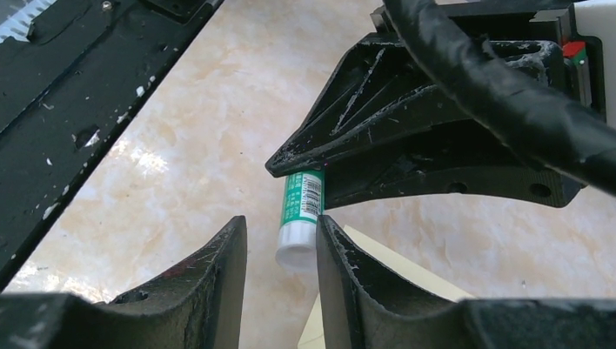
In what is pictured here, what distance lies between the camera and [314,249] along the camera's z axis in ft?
0.49

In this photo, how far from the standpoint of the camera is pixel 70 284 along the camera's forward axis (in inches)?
9.41

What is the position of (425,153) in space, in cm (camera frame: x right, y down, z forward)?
(5.4, -1.0, 17.5)

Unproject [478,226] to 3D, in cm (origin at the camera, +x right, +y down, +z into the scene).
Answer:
(17.4, 5.3, 39.1)

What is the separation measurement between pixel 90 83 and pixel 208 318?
305 millimetres

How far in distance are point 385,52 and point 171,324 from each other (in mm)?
154

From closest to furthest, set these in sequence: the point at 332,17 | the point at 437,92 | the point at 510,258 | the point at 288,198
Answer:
the point at 437,92 → the point at 288,198 → the point at 510,258 → the point at 332,17

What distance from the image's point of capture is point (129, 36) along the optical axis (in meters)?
0.34

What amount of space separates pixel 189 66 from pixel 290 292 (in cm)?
23.0

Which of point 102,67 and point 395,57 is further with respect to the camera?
point 102,67

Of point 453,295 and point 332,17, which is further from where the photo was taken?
point 332,17

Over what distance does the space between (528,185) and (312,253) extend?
8.9 centimetres

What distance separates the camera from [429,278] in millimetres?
339

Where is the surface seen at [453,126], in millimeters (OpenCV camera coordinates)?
(67, -22, 176)

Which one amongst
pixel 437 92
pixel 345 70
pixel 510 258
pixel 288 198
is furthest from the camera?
pixel 510 258

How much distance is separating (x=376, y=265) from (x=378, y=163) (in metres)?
0.09

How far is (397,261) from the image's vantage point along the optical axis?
336mm

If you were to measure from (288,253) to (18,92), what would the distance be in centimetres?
27.0

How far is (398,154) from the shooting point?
0.18m

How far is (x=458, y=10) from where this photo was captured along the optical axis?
0.15 m

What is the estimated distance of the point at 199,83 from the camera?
352 millimetres

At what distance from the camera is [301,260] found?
15.3cm

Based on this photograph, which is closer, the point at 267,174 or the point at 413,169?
the point at 413,169
